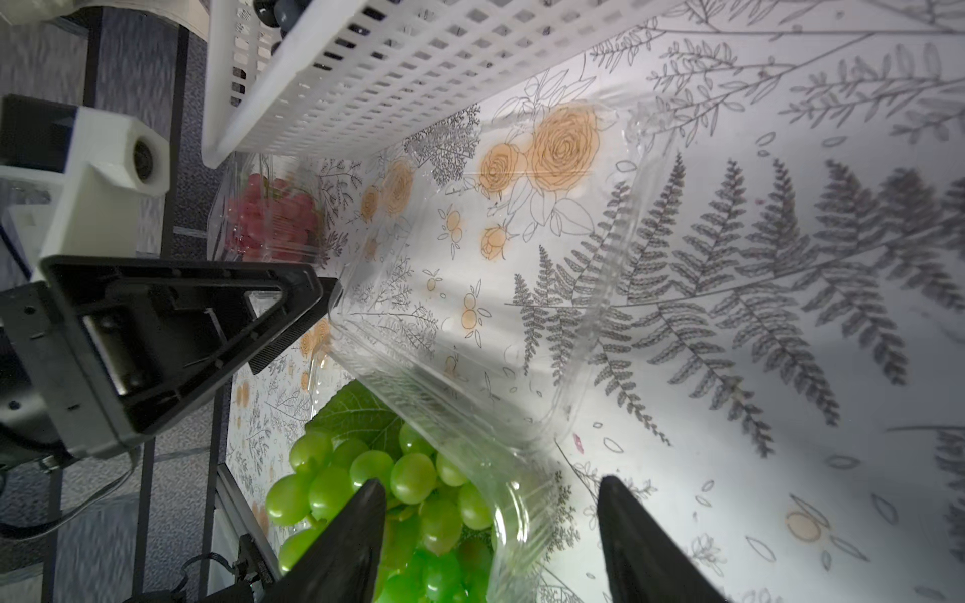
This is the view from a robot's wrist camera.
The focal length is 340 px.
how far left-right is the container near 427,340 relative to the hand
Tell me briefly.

Close to 4.1 centimetres to the left.

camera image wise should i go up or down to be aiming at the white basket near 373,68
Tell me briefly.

Camera frame says up.

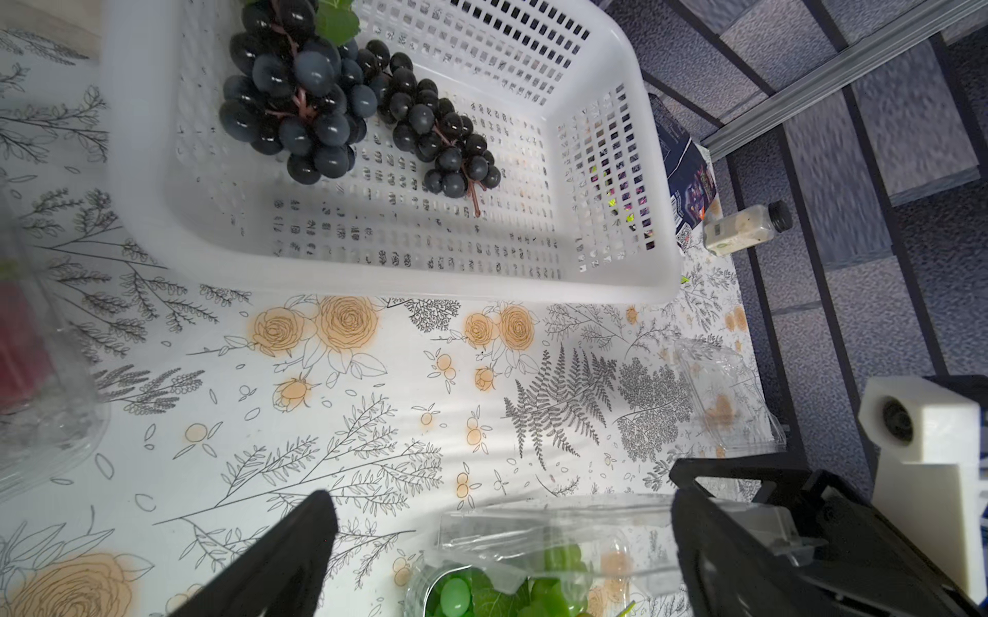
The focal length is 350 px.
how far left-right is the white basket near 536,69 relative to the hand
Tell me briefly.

Close to 3.8 centimetres to the right.

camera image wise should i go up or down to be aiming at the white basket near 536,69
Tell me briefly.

Camera frame says up.

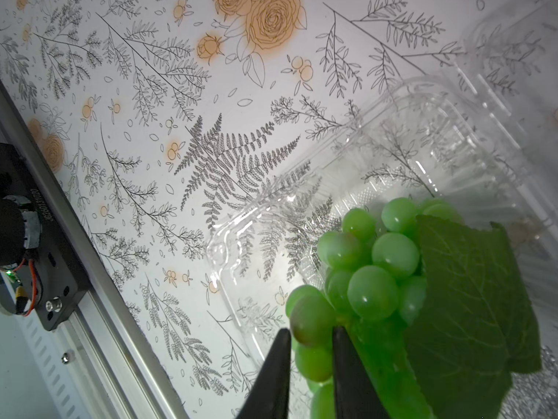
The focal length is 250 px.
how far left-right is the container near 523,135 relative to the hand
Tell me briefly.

Close to 11.0 centimetres to the right.

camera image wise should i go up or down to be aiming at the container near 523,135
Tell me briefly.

Camera frame says up.

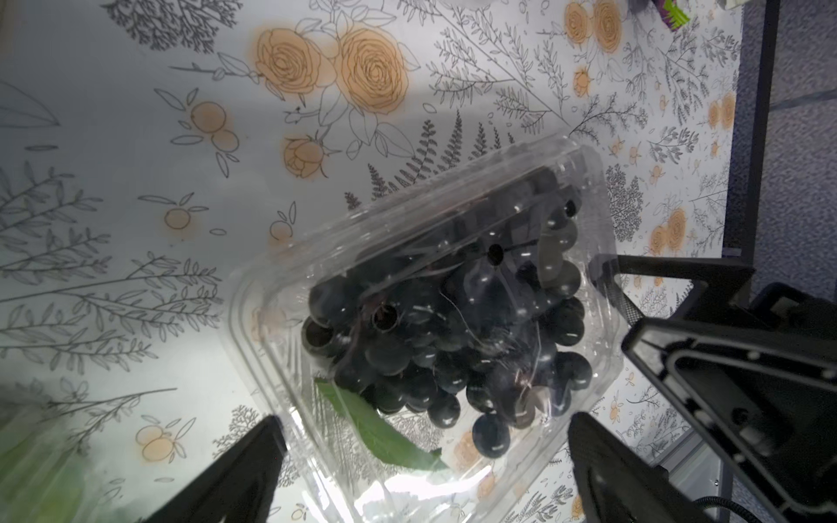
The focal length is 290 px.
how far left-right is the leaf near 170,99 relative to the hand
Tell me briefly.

Close to 10.1 centimetres to the left.

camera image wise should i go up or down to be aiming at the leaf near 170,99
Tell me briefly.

Camera frame says up.

